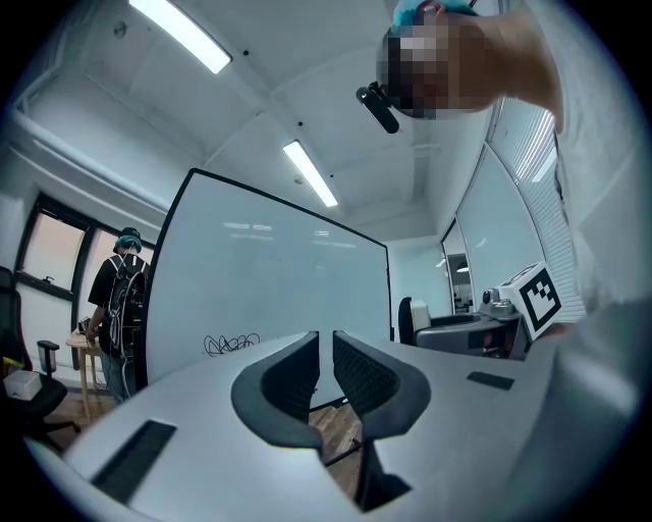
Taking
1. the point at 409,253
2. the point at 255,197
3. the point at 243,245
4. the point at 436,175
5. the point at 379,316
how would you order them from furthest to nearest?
the point at 409,253 → the point at 436,175 → the point at 379,316 → the point at 255,197 → the point at 243,245

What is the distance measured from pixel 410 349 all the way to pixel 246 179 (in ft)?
10.31

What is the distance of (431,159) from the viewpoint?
2.00 m

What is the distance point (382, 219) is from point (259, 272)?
3225mm

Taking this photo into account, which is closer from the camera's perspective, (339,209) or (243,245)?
(243,245)

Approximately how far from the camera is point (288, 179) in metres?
2.47

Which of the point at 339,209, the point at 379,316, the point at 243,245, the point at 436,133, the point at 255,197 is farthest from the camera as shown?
the point at 339,209

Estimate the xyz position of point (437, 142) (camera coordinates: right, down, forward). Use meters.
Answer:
(1.576, -1.673, 1.576)

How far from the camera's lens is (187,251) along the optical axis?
387 mm

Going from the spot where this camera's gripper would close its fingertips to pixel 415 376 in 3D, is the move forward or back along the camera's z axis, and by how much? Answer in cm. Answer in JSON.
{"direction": "back", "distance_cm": 6.1}

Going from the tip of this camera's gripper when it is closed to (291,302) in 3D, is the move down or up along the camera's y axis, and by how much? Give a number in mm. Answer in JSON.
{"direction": "down", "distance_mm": 111}

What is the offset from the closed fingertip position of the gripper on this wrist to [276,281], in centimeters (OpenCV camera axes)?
(-19.4, 2.9, 44.6)

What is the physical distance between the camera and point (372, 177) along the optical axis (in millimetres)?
2511

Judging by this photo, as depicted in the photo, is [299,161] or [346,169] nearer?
[299,161]

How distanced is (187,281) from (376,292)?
3.007 ft

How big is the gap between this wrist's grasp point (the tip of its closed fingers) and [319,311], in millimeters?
557

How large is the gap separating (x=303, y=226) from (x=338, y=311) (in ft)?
1.40

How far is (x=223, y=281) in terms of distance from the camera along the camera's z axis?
1.450 ft

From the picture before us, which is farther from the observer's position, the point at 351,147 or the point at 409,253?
the point at 409,253

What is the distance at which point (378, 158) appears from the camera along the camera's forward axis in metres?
2.10

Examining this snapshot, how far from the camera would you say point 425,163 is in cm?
208.6

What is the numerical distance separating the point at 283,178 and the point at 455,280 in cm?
344.7

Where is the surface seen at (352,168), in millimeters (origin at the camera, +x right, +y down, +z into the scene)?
(448, -1541, 2354)

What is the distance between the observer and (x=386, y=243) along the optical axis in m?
3.00

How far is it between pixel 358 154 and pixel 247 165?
1.78 meters

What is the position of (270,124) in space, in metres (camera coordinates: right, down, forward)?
(-0.705, -1.704, 1.505)

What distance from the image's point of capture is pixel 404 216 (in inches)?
118.31
